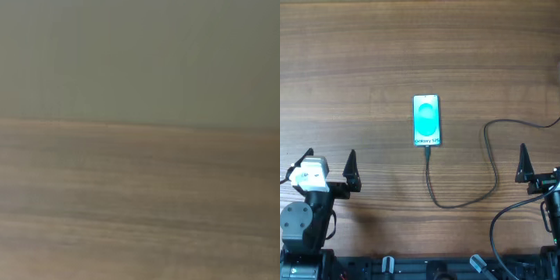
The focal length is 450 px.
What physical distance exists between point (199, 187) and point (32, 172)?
7.54 inches

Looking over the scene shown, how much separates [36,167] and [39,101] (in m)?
0.151

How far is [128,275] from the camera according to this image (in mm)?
369

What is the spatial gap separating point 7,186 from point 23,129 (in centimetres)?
14.9

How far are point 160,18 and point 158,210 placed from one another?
26.2 cm

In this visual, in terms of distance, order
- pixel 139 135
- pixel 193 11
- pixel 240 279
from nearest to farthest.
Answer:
pixel 240 279 < pixel 193 11 < pixel 139 135

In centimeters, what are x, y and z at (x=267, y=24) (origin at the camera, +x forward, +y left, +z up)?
(57.0, -16.2, 14.8)

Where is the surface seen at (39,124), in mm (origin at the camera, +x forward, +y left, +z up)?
(647, 143, 23)

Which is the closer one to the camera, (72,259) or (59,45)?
(72,259)

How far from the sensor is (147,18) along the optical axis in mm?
585

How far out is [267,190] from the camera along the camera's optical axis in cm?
48.6

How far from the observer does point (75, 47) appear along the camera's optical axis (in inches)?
24.12

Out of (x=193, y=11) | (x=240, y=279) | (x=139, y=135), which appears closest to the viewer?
(x=240, y=279)

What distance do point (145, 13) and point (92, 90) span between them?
5.19 inches

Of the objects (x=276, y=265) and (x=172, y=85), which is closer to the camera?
(x=276, y=265)

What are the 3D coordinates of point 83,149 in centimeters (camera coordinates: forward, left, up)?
(57.3, 7.1, -1.1)

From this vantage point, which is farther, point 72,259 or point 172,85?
point 172,85

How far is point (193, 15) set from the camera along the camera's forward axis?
576 mm

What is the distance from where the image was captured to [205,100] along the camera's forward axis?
2.043 ft

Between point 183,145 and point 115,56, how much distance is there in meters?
0.152

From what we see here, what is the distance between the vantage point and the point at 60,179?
0.509 m

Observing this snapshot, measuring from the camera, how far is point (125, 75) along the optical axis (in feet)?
2.037

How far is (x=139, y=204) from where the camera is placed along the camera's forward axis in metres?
0.462
